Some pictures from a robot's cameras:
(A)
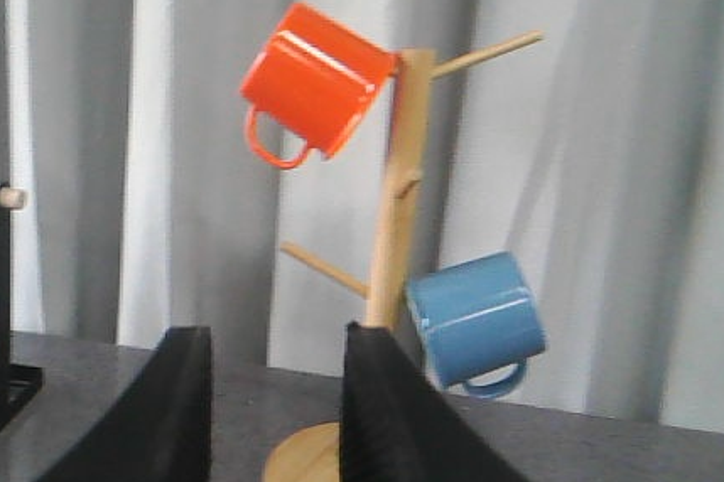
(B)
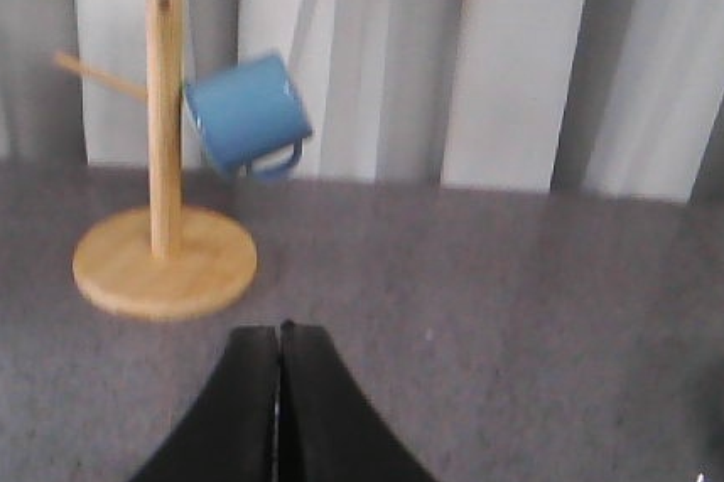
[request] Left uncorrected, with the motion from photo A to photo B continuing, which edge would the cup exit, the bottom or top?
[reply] top
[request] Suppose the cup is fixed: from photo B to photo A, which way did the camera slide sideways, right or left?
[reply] left
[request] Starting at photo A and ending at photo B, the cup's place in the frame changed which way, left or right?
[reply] left
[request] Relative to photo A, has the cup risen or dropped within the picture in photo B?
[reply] risen
